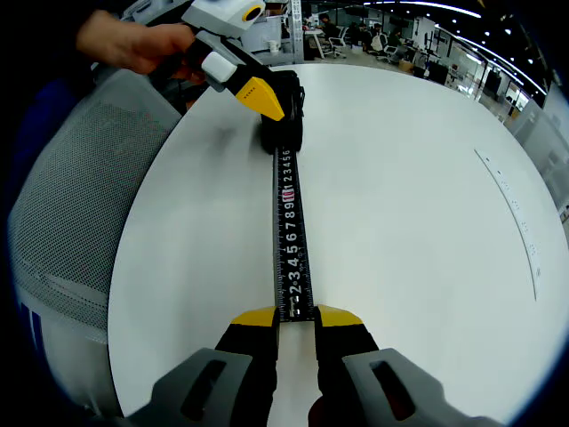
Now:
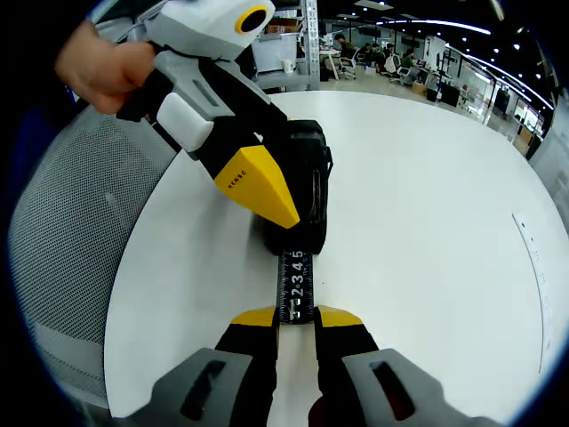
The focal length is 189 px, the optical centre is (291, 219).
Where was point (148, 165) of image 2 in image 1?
[157, 126]
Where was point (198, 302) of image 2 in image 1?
[210, 195]
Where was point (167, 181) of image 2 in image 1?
[177, 133]
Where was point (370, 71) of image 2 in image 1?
[357, 50]
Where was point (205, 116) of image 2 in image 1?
[233, 63]
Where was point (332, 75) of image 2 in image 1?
[317, 54]
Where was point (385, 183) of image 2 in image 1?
[350, 119]
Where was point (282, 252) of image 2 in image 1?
[274, 150]
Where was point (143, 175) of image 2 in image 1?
[153, 133]
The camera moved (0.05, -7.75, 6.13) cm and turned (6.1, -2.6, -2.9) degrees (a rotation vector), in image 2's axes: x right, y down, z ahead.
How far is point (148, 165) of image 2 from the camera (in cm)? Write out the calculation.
Match in image 1: (157, 126)
Lens distortion: too large to triangulate
Depth by eye ≈ 24.3 cm
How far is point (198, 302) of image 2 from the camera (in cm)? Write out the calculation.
Match in image 1: (210, 195)
Lens distortion: too large to triangulate
Depth by eye ≈ 13.3 cm
